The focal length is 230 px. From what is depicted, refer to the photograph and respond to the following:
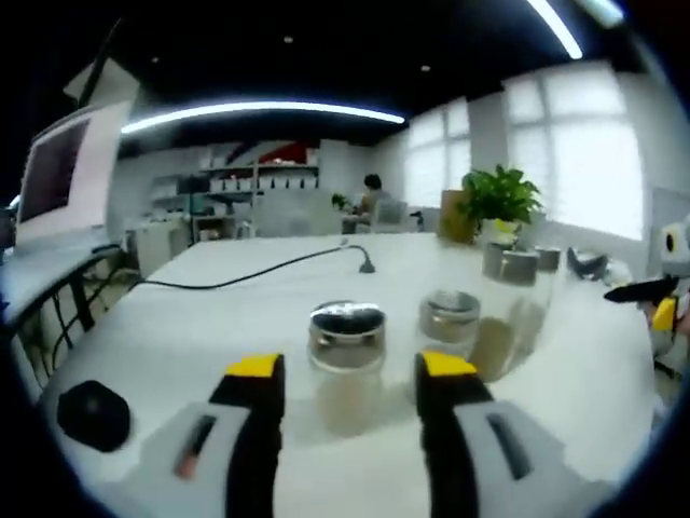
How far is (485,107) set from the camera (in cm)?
209.5

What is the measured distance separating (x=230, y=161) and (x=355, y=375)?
5.40 metres

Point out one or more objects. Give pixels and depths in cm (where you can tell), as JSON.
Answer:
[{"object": "small bottle", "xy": [345, 363], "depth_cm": 10.4}, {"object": "black cable", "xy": [248, 277]}]

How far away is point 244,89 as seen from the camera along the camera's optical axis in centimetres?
251.3

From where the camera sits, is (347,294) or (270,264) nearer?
(347,294)

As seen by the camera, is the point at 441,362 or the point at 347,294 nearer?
the point at 441,362

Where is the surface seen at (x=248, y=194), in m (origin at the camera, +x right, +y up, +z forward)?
(-2.270, 1.351, 4.485)

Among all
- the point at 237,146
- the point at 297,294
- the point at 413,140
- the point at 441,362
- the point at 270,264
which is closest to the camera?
the point at 441,362

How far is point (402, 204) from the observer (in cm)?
257.6

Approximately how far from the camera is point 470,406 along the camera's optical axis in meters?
0.06

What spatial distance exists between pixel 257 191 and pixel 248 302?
4725 mm

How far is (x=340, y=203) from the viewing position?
3.23 m

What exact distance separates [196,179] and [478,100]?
14.204 ft

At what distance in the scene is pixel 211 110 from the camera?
2.45 metres

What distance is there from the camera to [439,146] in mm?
3161

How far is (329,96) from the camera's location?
10.469 feet

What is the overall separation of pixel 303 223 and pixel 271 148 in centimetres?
410.4

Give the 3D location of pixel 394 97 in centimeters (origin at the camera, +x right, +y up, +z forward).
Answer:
(74.7, 276.0, 317.7)
